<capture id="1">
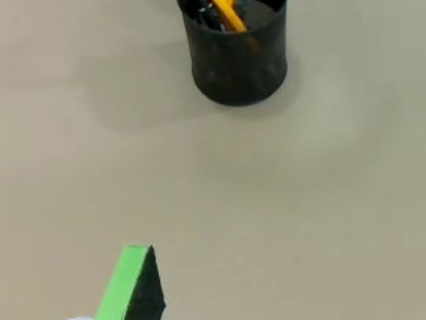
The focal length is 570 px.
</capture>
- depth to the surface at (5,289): 0.421 metres
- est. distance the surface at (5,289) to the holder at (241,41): 0.261 metres
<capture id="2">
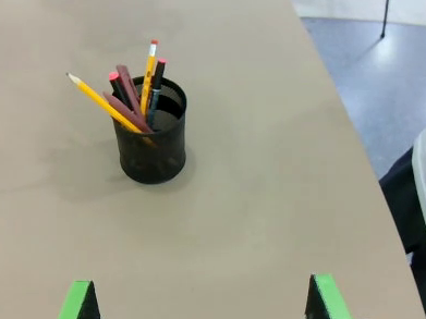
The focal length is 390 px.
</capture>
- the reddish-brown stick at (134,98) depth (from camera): 0.401 metres
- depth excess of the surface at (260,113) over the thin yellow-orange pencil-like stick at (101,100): 0.164 metres
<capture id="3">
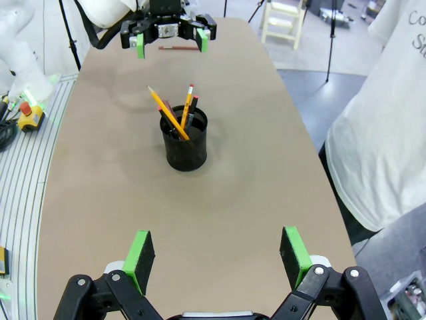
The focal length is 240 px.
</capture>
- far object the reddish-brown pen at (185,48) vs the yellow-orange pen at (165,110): the reddish-brown pen
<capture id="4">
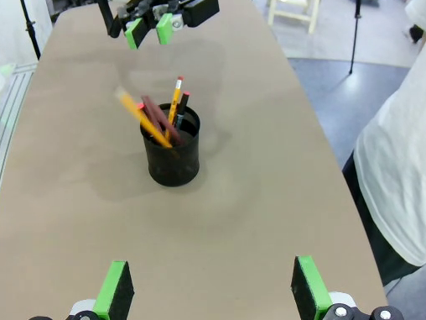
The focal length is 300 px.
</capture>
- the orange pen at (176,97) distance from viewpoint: 0.423 metres
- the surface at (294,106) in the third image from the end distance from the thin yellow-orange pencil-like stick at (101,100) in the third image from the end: 0.288 metres
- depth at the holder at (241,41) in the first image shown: 0.400 metres
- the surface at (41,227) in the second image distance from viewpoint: 0.423 metres
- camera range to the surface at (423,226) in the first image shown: 0.411 metres
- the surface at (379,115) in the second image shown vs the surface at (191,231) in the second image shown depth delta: 1.460 metres
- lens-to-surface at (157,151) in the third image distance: 0.495 metres
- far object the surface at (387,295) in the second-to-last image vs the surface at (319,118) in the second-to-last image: the surface at (319,118) in the second-to-last image
